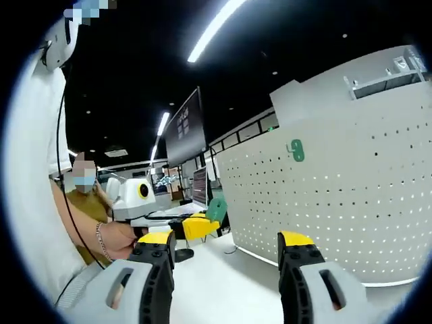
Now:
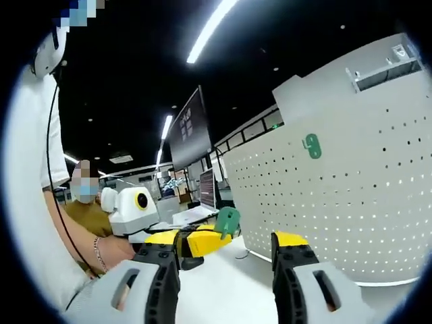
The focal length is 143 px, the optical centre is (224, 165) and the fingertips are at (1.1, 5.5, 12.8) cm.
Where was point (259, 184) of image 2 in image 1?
[248, 183]
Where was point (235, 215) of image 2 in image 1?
[223, 205]
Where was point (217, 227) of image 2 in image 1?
[207, 215]
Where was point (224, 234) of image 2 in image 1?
[213, 220]
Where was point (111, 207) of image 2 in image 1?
[115, 195]
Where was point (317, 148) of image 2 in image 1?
[301, 152]
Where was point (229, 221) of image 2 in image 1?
[217, 210]
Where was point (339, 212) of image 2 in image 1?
[331, 211]
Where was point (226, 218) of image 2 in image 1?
[215, 207]
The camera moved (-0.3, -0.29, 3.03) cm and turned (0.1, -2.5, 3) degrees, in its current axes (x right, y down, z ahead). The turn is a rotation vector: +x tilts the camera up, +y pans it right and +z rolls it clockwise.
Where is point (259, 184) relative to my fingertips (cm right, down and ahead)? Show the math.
Same point in image 1: (248, 183)
Lens distortion: small
With the camera's turn undone = (248, 183) rotated by (-0.1, 2.5, -3) degrees = (255, 182)
Parallax in x = 255 - 259 = -4 px, too small to triangulate
Estimated depth: about 36.1 cm
Right of the camera: about 9.2 cm
Down from the camera: about 4.8 cm
From the fingertips = (right, down, depth) - fingertips = (9.2, 4.8, 36.1) - (1.1, 5.5, 12.8) = (8.1, -0.7, 23.3) cm
Between the fingers? no
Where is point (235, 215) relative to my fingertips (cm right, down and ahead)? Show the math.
Same point in image 1: (223, 205)
Lens distortion: small
With the camera's turn undone = (223, 205) rotated by (-0.1, 2.5, -3) degrees = (231, 205)
Parallax in y = 205 - 215 = -10 px
Pixels from centre = 205 - 165 = 40 px
Depth = (focal length * move down - pixels from centre * move ahead) / parallax = (143 * (-0.29) - 40 * 3.03) / (-10) = (-41.47 - 121.2) / (-10) = -162.67 / (-10) = 16.3 cm
Right of the camera: about 1.4 cm
Down from the camera: about 5.9 cm
From the fingertips = (right, down, depth) - fingertips = (1.4, 5.9, 16.3) - (1.1, 5.5, 12.8) = (0.3, 0.4, 3.5) cm
Between the fingers? no
